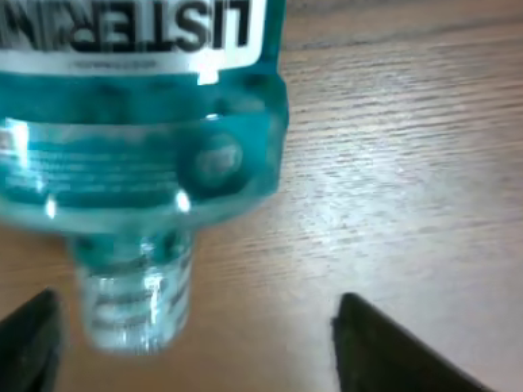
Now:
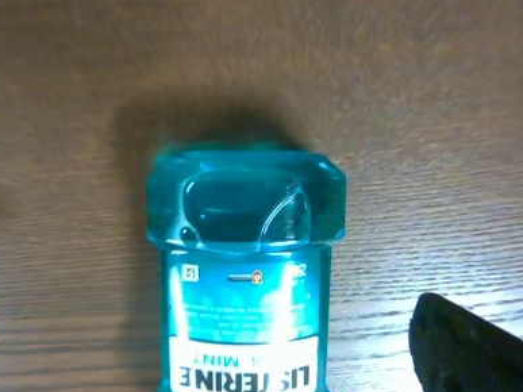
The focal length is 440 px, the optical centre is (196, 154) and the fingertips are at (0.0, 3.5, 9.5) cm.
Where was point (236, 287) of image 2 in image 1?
out of view
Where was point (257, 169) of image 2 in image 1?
out of view
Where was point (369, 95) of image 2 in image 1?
out of view
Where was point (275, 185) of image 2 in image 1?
out of view
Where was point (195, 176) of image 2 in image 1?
out of view
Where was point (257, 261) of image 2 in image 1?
out of view
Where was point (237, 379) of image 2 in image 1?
[94, 17]
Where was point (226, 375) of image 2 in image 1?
[69, 7]
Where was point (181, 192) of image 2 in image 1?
out of view
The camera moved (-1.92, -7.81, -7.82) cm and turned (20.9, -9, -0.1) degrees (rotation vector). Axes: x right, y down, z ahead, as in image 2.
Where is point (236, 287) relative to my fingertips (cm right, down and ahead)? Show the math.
In image 1: out of view, so can't triangulate
Depth ≈ 16.2 cm
Right of the camera = (x - centre x) * depth / focal length = (236 - 196) * 16.2 / 440 = 1.5 cm
Down from the camera = (y - centre y) * depth / focal length = (287 - 154) * 16.2 / 440 = 4.9 cm
Offset = (right, down, depth) - fingertips = (1.5, 4.9, 16.2) - (0.0, 3.5, 9.5) = (1.5, 1.4, 6.7) cm
Is that point where the fingertips would close? no
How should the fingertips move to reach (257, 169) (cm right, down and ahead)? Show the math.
In image 1: out of view, so can't triangulate
Depth ≈ 16.0 cm
Right of the camera = (x - centre x) * depth / focal length = (257 - 196) * 16.0 / 440 = 2.2 cm
Down from the camera = (y - centre y) * depth / focal length = (169 - 154) * 16.0 / 440 = 0.5 cm
Offset = (right, down, depth) - fingertips = (2.2, 0.5, 16.0) - (0.0, 3.5, 9.5) = (2.2, -3.0, 6.5) cm
Is that point where the fingertips would close? no
